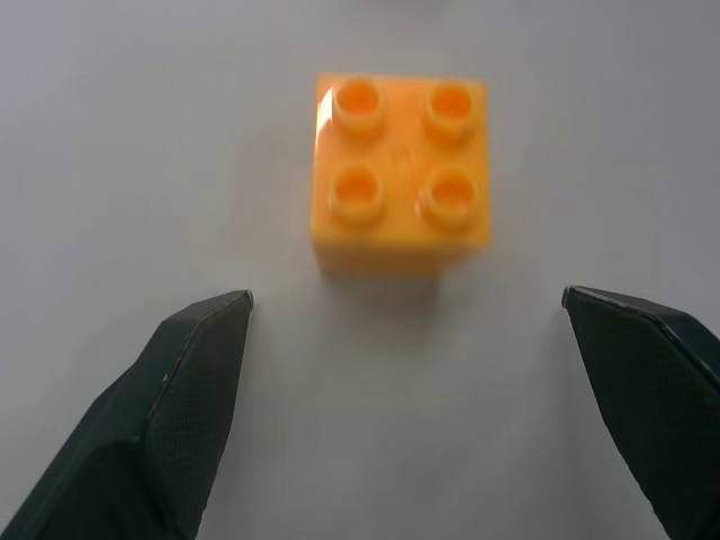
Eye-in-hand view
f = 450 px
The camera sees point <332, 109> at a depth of 8.5 centimetres.
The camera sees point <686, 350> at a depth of 6.5 centimetres.
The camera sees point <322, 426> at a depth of 10.6 centimetres.
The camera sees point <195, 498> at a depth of 6.8 centimetres.
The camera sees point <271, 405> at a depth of 10.7 centimetres.
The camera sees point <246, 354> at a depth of 10.9 centimetres.
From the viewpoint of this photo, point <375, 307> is 11.0 centimetres away.
